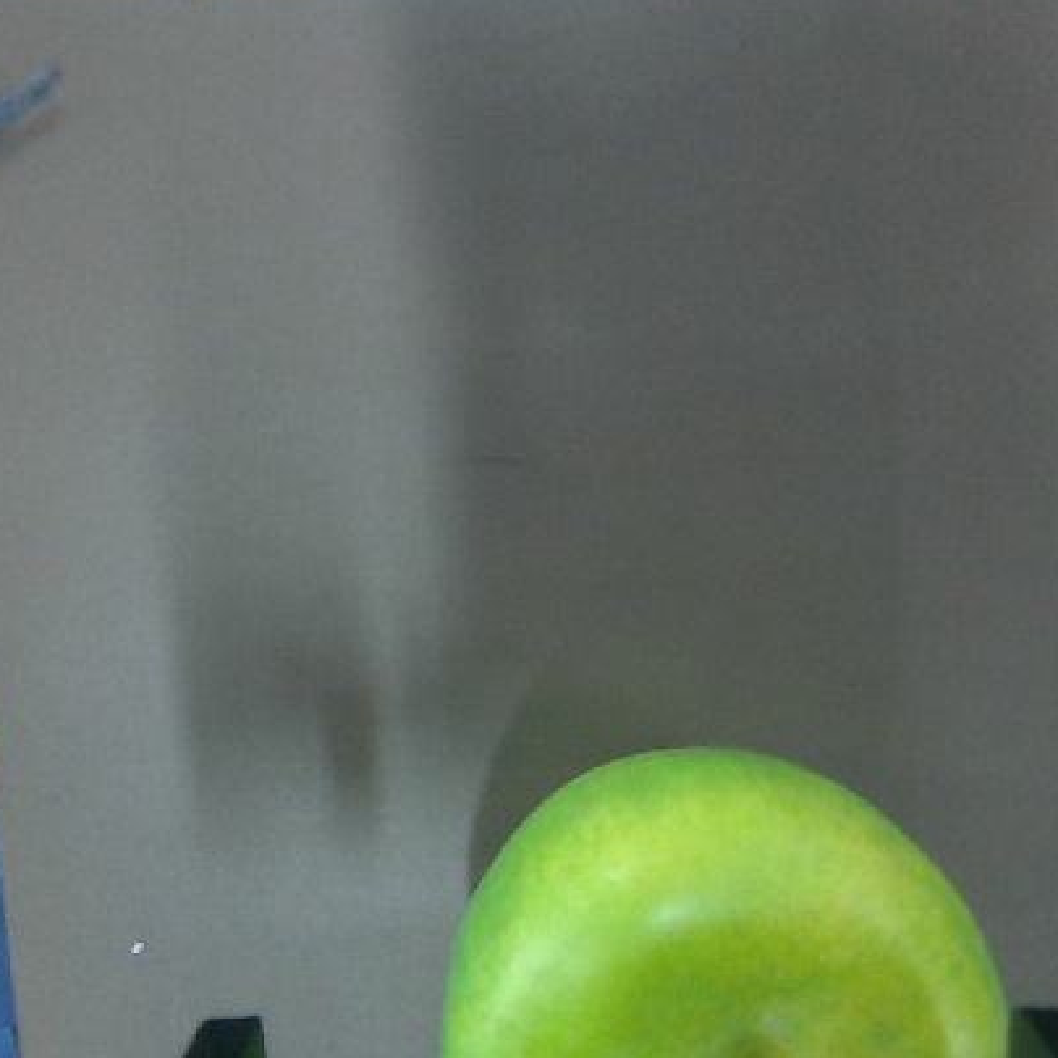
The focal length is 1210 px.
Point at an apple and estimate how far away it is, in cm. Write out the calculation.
Location: (726, 1017)
Edges: (449, 988), (1001, 988)
Span in pixels = 1001 - 449 = 552 px
Actual span ≈ 7.6 cm
Distance = focal length × actual span / span in pixels = 1210 × 7.6 / 552 = 16.7 cm
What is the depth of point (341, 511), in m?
0.205
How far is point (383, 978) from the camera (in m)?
0.214
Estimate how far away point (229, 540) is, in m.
0.205
